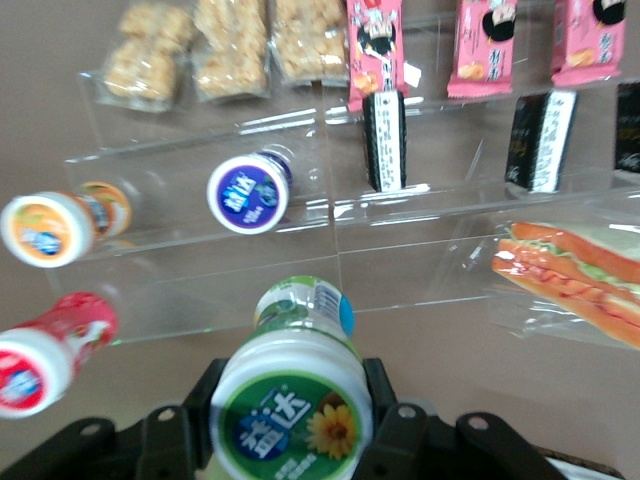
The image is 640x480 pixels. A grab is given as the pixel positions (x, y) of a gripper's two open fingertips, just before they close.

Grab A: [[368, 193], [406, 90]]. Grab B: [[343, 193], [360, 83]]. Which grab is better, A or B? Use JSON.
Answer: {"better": "A", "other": "slips"}

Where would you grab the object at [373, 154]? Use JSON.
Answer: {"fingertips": [[350, 145], [413, 139]]}

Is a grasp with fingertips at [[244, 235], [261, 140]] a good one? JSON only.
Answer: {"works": true}

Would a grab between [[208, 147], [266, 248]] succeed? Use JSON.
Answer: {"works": true}

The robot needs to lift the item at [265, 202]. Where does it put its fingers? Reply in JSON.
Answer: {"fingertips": [[265, 240], [281, 146]]}

